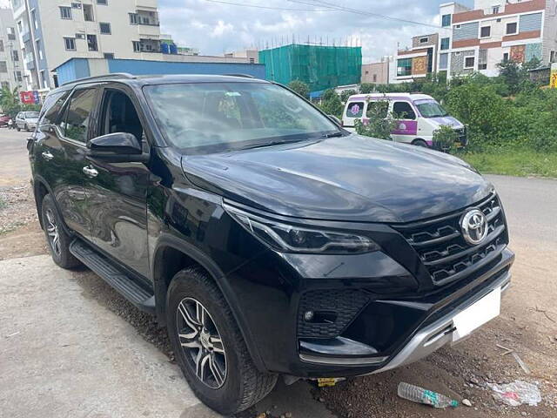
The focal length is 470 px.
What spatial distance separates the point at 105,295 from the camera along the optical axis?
167 inches

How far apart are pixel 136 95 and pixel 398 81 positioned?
7444 centimetres

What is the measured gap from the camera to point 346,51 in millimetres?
70562

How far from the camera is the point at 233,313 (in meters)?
2.22

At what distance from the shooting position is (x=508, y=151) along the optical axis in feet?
41.0

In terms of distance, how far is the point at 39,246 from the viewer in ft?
18.9

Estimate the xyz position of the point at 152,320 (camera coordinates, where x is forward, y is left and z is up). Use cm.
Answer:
(375, 101, -90)

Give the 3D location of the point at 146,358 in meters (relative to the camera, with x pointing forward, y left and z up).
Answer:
(3.21, 0.91, -1.03)

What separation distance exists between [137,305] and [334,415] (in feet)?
4.66

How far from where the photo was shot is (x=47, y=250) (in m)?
5.59

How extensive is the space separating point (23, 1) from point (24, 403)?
2662 inches

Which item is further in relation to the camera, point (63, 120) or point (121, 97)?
point (63, 120)

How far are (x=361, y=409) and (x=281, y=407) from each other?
46cm

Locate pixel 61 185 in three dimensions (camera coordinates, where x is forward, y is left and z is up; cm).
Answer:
(429, 199, 22)

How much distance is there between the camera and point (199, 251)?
2330 mm

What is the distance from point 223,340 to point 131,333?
151 centimetres

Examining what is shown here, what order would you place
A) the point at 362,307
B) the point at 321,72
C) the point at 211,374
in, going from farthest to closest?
the point at 321,72
the point at 211,374
the point at 362,307

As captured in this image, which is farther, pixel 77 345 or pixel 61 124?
pixel 61 124

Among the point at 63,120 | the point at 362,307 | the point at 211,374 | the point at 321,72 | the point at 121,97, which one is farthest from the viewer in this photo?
the point at 321,72

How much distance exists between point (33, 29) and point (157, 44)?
514 inches

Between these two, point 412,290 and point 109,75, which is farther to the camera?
point 109,75

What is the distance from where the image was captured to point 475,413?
2.60 meters

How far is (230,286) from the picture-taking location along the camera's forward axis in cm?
219
